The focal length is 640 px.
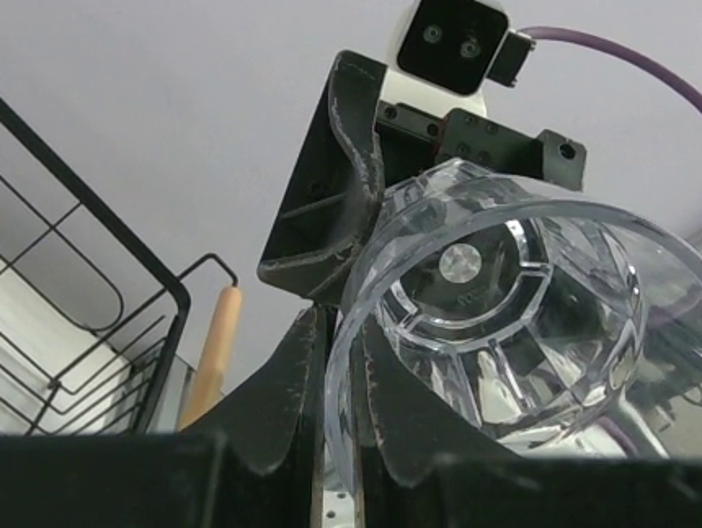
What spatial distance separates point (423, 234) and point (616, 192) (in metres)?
0.62

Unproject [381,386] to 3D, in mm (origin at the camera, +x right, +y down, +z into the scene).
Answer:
(4, 18, 97)

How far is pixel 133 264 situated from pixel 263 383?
0.58 m

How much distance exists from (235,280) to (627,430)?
1.790ft

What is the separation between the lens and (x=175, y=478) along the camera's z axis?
3.9 centimetres

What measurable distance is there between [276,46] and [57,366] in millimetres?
353

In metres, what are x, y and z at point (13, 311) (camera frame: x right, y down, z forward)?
(-0.303, 0.043, 0.562)

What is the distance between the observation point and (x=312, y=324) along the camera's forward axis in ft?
0.43

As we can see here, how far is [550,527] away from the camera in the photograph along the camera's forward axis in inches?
1.23

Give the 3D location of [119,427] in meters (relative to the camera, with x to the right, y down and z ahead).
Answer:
(-0.216, 0.152, 0.591)

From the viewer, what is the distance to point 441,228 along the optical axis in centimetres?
12.6

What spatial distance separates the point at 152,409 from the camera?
41.2 cm

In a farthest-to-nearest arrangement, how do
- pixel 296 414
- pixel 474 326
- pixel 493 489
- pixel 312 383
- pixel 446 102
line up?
pixel 446 102, pixel 474 326, pixel 312 383, pixel 296 414, pixel 493 489

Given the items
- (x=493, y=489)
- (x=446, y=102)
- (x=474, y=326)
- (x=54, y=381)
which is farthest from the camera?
(x=54, y=381)

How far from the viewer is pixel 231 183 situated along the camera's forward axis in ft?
2.12

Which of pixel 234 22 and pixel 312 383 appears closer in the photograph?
pixel 312 383

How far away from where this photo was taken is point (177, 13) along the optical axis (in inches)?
22.23

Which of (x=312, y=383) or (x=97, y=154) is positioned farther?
(x=97, y=154)

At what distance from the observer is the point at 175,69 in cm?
58.8

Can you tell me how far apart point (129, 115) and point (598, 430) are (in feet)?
1.83

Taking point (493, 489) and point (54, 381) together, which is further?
point (54, 381)

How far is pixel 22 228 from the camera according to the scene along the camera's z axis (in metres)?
0.62
